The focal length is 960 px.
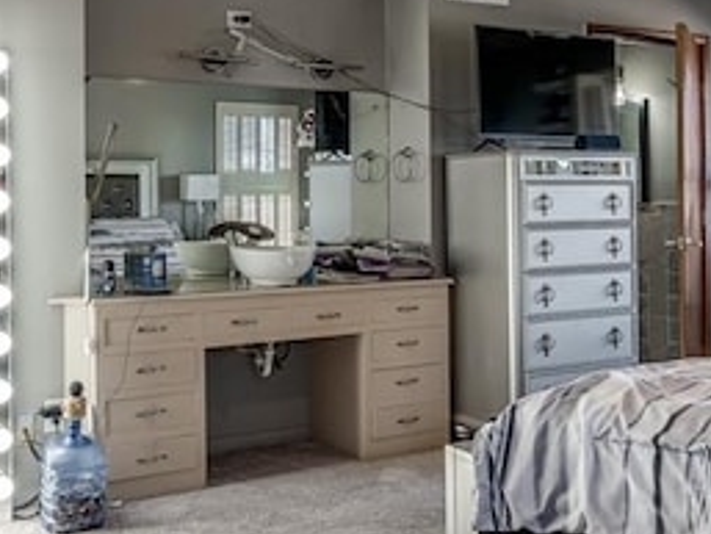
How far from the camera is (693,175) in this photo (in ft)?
18.3

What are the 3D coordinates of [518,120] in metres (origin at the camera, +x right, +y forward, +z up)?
(0.81, 4.95, 0.75)

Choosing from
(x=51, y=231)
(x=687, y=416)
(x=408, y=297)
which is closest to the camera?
(x=687, y=416)

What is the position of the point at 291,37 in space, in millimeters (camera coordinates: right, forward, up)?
(-321, 4675, 1142)

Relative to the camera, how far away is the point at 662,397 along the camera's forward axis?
6.88 ft

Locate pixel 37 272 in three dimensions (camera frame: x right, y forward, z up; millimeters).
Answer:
(-1240, 3637, -20)

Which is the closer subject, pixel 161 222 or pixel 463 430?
pixel 161 222

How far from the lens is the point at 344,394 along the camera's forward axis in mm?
4524

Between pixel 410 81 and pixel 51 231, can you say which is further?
pixel 410 81

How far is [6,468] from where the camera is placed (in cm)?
358

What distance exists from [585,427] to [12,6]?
8.71 ft

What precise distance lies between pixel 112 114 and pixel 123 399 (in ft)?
4.17

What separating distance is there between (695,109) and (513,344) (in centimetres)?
202

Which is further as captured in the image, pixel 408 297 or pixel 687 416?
pixel 408 297

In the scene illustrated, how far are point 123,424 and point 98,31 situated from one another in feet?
5.61

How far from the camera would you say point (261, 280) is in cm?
426

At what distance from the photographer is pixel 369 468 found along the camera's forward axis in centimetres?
423

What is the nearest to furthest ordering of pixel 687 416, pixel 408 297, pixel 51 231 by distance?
pixel 687 416 < pixel 51 231 < pixel 408 297

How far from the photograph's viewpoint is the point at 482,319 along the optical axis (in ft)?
15.4

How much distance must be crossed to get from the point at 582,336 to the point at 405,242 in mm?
948

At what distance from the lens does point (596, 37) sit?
5.21 metres

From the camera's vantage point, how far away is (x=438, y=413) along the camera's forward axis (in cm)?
466

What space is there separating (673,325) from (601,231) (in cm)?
105
